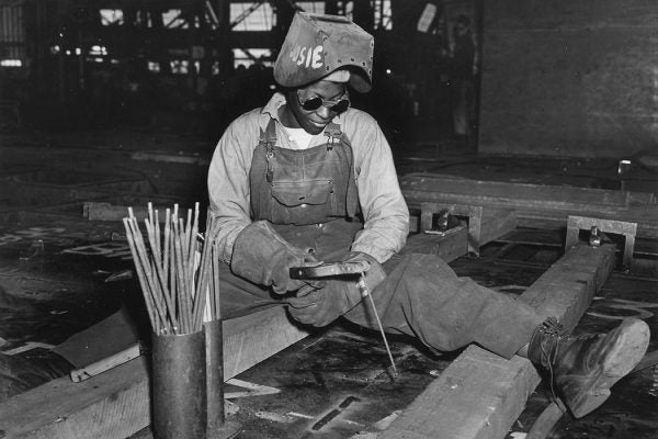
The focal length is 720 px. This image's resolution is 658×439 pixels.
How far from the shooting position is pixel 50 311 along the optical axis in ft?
12.6

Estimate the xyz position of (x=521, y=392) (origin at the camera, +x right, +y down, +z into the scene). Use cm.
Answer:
(68, 61, 254)

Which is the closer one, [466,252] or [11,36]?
[466,252]

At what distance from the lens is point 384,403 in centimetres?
273

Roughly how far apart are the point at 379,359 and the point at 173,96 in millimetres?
18333

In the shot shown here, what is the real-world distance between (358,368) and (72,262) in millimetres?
2604

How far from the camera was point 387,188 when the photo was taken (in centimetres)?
304

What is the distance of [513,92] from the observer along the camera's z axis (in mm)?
12570

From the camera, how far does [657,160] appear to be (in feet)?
34.0

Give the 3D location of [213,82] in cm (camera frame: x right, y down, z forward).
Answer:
(-322, -380, 1992)

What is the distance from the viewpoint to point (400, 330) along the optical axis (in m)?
2.80

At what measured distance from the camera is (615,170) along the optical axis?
10.4 meters

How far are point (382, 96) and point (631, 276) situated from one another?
12.3 m

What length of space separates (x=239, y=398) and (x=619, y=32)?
428 inches

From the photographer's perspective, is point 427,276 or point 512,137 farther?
point 512,137

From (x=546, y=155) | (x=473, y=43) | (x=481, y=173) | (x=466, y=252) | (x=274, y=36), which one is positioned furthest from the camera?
(x=274, y=36)

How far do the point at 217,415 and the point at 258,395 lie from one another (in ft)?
1.69

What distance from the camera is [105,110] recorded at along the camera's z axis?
20953 millimetres

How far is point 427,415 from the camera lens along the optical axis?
2197 mm

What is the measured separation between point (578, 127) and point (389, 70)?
5.87 m

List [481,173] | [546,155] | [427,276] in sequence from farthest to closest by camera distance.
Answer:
[546,155] > [481,173] > [427,276]

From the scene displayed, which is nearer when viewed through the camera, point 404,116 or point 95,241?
point 95,241

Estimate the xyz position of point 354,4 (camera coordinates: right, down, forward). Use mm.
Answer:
(619, -5152, 17188)
